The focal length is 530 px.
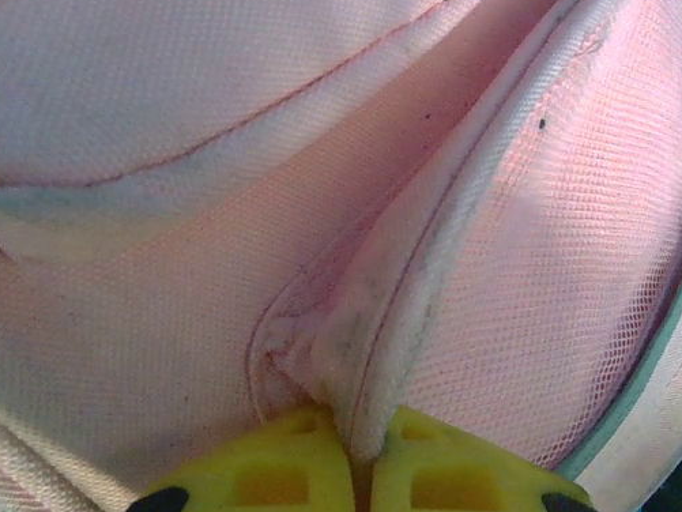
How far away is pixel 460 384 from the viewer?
97mm

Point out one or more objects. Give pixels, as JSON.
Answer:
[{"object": "mesh pocket", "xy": [573, 229]}]

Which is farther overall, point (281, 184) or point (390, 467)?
point (281, 184)

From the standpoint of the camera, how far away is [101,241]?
0.246 ft

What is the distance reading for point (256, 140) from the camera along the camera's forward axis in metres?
0.082

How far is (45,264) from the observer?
2.93 inches

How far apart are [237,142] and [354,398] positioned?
1.64 inches

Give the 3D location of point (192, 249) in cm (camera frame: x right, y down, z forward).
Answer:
(-2.4, -0.1, 8.5)

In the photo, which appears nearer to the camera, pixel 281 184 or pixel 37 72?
pixel 37 72

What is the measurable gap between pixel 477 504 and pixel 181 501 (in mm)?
37

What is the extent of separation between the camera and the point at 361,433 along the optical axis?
0.075 meters

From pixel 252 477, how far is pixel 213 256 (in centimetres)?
3.5

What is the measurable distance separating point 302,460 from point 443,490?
1.9 centimetres

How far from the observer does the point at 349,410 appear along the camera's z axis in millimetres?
78

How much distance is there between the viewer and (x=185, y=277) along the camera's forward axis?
85 mm

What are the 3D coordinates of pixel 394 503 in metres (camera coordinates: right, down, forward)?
(0.006, 0.028, 0.061)

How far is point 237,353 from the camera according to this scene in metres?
0.090
